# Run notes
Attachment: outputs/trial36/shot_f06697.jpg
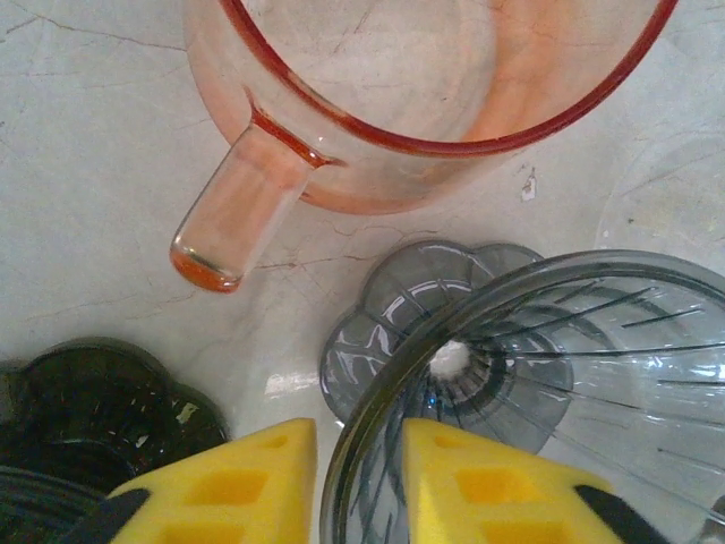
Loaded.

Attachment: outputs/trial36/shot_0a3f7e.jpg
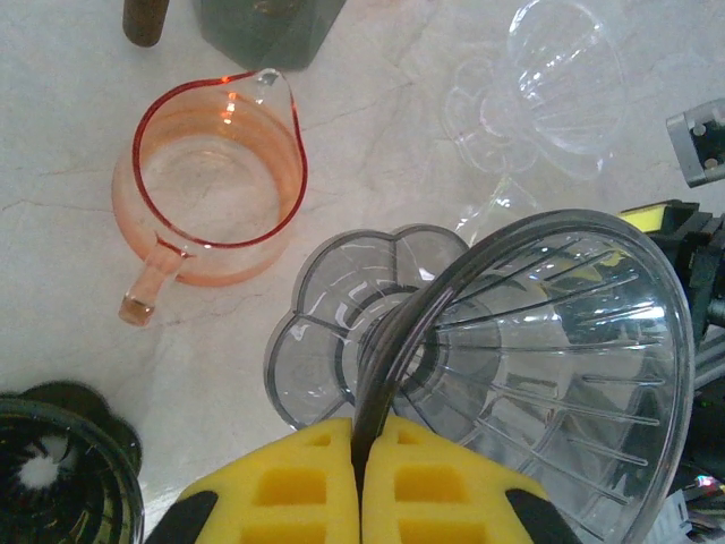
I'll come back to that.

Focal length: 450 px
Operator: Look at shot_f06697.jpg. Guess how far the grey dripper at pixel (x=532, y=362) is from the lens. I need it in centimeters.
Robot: Roughly 15.5 cm.
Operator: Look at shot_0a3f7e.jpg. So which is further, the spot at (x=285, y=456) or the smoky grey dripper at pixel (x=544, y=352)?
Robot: The smoky grey dripper at pixel (x=544, y=352).
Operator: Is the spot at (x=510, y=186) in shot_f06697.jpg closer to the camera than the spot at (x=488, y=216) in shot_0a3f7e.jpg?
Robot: Yep.
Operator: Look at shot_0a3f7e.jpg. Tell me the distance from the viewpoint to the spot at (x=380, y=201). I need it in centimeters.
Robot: Roughly 31.8 cm.
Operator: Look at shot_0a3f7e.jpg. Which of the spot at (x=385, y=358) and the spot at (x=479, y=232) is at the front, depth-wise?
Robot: The spot at (x=385, y=358).
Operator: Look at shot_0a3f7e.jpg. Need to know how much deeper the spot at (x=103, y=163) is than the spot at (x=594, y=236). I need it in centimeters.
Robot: Roughly 14.1 cm.
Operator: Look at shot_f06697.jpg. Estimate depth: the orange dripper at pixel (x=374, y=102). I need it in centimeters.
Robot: Roughly 14.6 cm.
